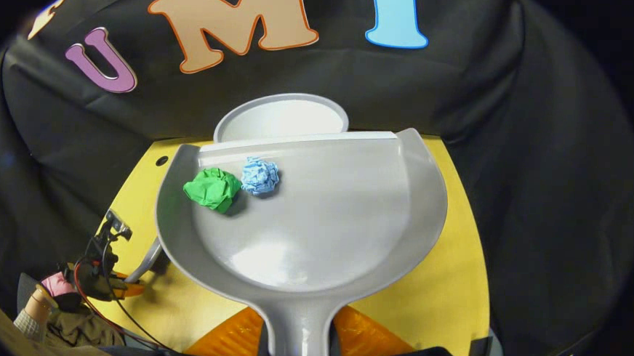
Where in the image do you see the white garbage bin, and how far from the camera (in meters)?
[281, 117], 0.451 meters

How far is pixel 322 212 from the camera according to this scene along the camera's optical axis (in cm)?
15.9

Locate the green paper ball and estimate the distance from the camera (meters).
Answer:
[214, 188], 0.158 meters

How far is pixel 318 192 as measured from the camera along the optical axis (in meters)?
0.168

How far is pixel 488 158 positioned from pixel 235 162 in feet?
2.494

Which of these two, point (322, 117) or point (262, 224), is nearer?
point (262, 224)

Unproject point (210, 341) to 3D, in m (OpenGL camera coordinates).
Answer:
(-0.047, -0.083, -0.071)

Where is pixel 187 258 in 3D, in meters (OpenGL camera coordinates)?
(-0.079, -0.055, -0.119)

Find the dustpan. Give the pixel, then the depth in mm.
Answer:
(325,226), 154 mm

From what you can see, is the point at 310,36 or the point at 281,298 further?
the point at 310,36

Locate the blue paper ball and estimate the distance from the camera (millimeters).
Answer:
[260, 176], 167 millimeters

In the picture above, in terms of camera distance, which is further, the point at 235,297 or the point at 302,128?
the point at 302,128

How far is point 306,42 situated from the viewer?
43.0 cm

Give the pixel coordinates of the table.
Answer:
(448, 284)

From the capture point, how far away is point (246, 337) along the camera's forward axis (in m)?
0.079

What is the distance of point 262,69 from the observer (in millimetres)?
497

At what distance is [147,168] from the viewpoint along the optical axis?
26.76 inches

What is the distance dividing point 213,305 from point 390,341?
0.411m

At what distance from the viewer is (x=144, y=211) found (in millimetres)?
538

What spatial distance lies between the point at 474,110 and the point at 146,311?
3.454ft

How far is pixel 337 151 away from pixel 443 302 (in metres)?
0.397

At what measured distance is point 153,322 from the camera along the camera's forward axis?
1.012 feet
